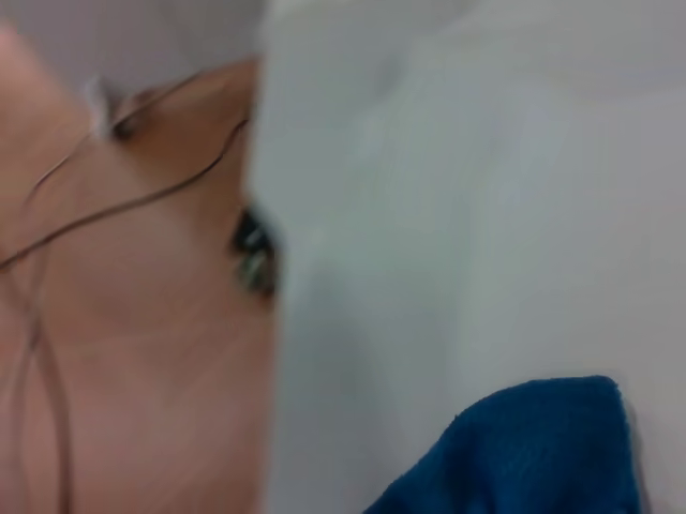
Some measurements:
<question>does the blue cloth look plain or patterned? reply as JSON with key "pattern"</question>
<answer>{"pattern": "plain"}</answer>
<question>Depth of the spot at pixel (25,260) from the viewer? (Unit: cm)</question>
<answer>About 145 centimetres.</answer>
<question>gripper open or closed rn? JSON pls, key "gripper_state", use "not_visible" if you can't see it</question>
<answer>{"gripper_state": "not_visible"}</answer>
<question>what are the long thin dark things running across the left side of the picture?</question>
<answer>They look like cables over the brown floor.</answer>
